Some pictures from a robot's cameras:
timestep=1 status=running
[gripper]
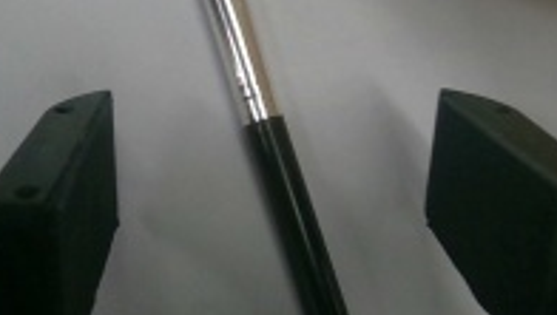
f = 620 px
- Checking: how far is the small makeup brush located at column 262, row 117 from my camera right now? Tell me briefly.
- Roughly 116 millimeters.
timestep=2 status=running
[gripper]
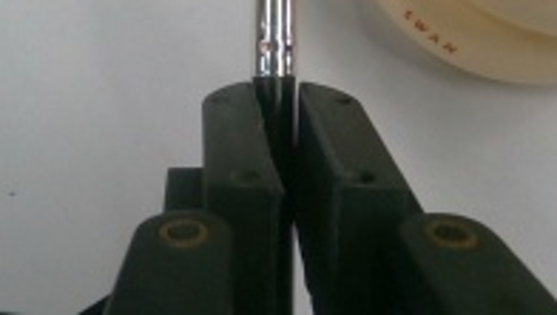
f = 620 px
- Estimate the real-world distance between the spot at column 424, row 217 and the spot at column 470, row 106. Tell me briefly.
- Straight line: 123 millimeters.
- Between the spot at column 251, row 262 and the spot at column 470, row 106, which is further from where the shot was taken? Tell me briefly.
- the spot at column 470, row 106
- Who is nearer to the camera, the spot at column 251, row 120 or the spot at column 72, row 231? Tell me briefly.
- the spot at column 251, row 120
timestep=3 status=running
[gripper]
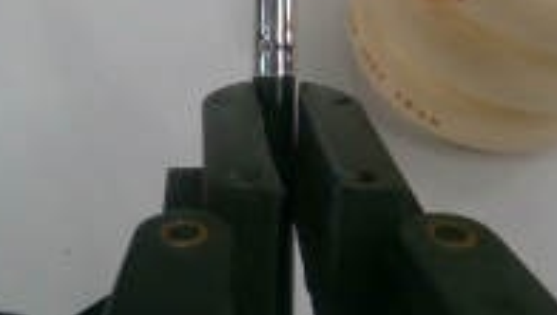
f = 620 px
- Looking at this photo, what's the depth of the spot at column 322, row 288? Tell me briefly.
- 84 millimeters, roughly.
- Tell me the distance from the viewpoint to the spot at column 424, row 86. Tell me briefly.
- Maybe 200 millimeters.
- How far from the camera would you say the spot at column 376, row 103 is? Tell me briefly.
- About 232 millimeters from the camera.
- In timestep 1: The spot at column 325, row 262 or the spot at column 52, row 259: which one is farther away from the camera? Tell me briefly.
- The spot at column 325, row 262 is further away.
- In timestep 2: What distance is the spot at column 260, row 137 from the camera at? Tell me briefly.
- I'd say 90 millimeters.
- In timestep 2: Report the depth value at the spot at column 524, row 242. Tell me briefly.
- 185 millimeters or so.
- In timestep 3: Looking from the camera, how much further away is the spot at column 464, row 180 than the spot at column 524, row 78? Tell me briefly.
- 51 millimeters behind.
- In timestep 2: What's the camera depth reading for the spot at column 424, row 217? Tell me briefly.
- Depth: 78 millimeters.
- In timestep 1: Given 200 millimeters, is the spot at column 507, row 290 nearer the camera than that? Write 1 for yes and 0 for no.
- 1
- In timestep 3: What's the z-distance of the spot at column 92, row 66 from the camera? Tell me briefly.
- Roughly 231 millimeters.
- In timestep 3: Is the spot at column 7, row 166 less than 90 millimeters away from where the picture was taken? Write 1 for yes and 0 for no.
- 0
